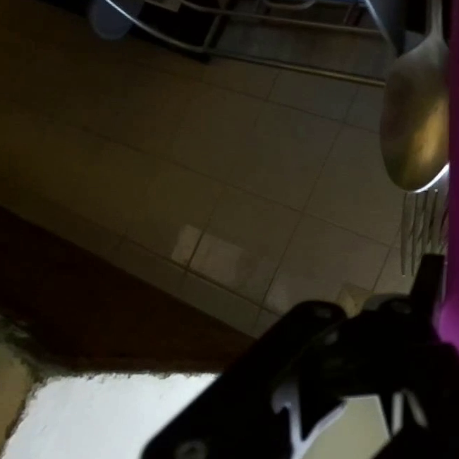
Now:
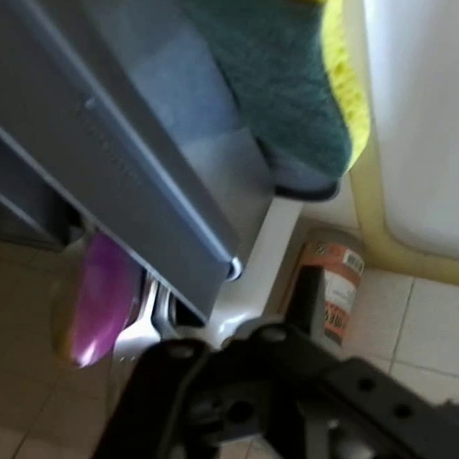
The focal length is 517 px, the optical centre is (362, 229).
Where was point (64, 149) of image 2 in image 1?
out of view
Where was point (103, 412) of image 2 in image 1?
[348, 242]
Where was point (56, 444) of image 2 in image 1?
[309, 266]
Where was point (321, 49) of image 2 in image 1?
out of view
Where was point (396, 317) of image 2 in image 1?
out of view
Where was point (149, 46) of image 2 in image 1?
out of view
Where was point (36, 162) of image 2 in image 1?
out of view
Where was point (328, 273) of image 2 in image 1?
out of view
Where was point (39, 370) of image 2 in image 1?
[287, 199]
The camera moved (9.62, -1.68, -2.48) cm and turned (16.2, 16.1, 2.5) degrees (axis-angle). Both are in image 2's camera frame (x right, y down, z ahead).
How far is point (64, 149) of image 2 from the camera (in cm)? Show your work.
Same point in image 1: out of view, so can't triangulate
Depth ≈ 19.2 cm
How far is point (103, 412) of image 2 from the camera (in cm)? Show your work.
Same point in image 1: (348, 242)
Lens distortion: small
Without the rotation = (348, 242) rotated by (-16.2, -16.1, -2.5) degrees = (196, 403)
Shift in x = 196 − 103 = 93 px
Pixels from centre = 196 − 362 = -166 px
Depth = (focal length × move right − pixels from centre × move ahead) / shift = (517 × 9.62 − (-166) × (-2.48)) / 93 = (4973.54 − 411.68) / 93 = 4561.86 / 93 = 49.1 cm
